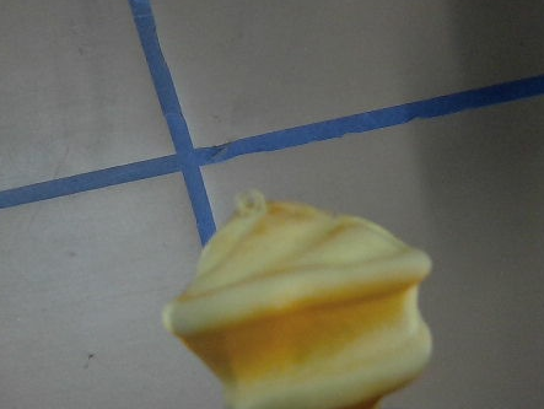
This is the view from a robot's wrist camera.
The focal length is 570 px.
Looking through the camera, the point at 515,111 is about 11 in away.
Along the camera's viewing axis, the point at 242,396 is 5 in out.
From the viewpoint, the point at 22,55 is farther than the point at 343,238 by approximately 6 in.
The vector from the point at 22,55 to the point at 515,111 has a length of 10 in.
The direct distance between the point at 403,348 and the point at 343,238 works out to 1 in.
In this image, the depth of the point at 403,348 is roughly 5 in.
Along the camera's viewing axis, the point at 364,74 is 11 in out.
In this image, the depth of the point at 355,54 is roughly 11 in.
